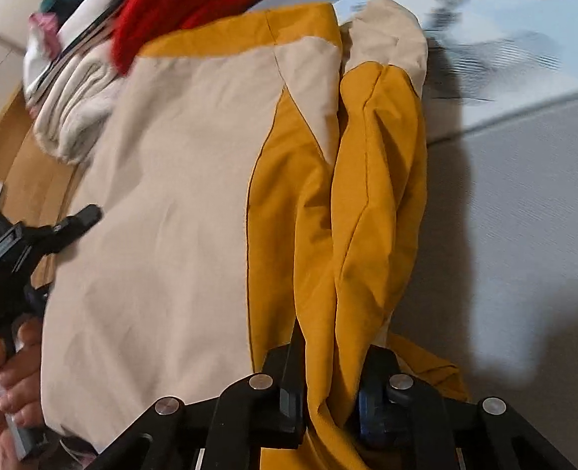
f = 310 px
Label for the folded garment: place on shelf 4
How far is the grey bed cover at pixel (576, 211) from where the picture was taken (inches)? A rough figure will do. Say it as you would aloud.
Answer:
four inches
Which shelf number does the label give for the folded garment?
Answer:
Shelf 4
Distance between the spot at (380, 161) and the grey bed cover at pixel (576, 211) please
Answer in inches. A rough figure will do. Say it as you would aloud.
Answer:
four inches
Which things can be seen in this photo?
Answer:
A beige and mustard cloth item, a grey surface, some red and whitish fabric in the background, and parts of a black gripper.
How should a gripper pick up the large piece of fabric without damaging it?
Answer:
Pinch a fold gently and lift slowly.
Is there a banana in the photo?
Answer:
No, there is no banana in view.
